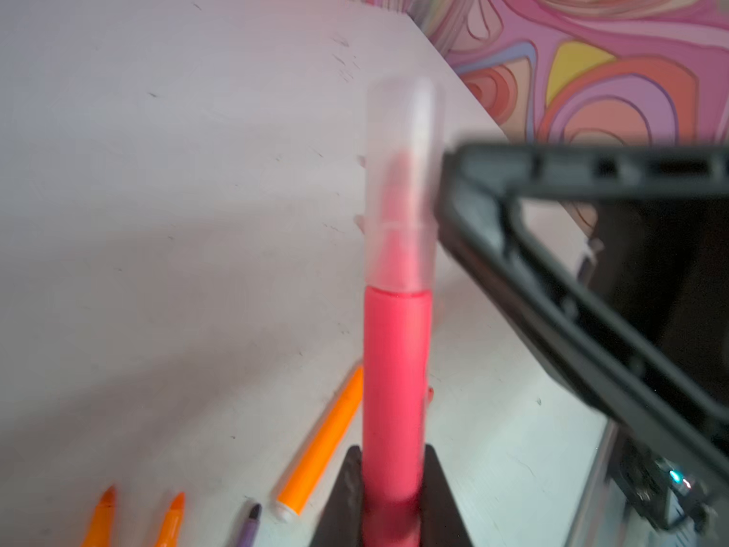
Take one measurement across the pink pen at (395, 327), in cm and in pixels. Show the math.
Real size ≈ 1.3 cm
Opposite edges: (364, 326), (430, 329)
Size in the image = √((430 − 364)² + (329 − 326)²) = 66 px
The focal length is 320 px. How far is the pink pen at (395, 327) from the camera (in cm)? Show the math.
Distance = focal length × real size / size in the image = 320 × 1.3 / 66 = 6.3 cm
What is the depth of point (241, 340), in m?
0.22
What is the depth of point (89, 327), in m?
0.18
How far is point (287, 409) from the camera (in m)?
0.21
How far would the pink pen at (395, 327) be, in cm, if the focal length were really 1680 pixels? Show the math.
Distance = focal length × real size / size in the image = 1680 × 1.3 / 66 = 33.1 cm
